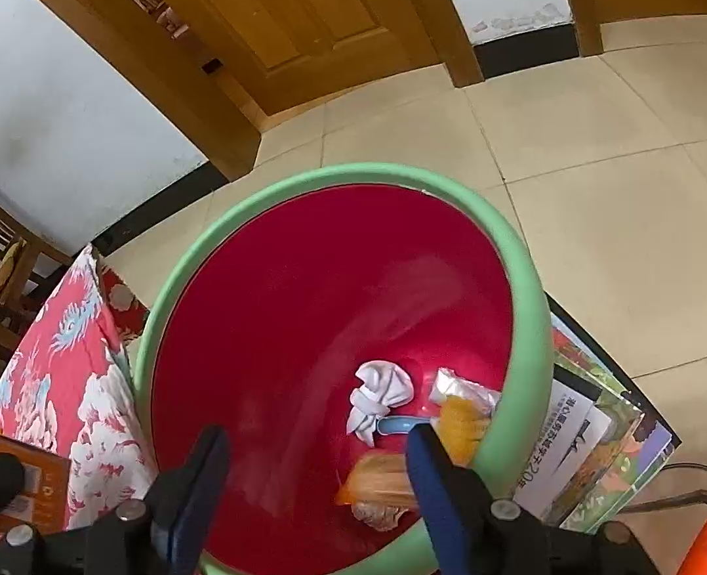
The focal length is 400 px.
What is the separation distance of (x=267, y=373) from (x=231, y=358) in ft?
0.140

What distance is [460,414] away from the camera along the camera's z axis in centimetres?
30.9

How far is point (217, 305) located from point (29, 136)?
5.220ft

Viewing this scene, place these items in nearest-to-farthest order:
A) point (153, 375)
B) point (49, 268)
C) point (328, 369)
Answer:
point (153, 375) → point (328, 369) → point (49, 268)

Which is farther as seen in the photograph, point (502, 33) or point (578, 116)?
point (502, 33)

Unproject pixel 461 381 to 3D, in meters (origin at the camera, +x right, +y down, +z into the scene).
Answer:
(0.103, 0.087, 0.365)

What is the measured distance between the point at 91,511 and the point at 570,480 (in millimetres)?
377

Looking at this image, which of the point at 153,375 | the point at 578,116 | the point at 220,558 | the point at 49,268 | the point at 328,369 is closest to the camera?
the point at 220,558

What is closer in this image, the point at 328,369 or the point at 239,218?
the point at 239,218

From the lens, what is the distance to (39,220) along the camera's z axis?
1.508m

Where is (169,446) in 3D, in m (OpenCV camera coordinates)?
(-0.117, 0.100, 0.223)

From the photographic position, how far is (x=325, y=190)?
0.256m

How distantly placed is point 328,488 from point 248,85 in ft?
5.179

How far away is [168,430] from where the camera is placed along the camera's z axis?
23.0 cm

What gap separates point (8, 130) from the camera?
3.549ft

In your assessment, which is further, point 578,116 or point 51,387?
point 578,116

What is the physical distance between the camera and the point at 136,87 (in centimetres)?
107.1

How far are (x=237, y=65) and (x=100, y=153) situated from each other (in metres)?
0.642

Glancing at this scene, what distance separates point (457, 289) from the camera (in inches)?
11.54

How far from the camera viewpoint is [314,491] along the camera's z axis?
0.332 m

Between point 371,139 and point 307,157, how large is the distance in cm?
23.9

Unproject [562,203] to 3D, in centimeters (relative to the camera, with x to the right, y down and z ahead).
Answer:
(44.9, -18.9, 77.0)

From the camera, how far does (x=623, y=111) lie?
0.812 meters
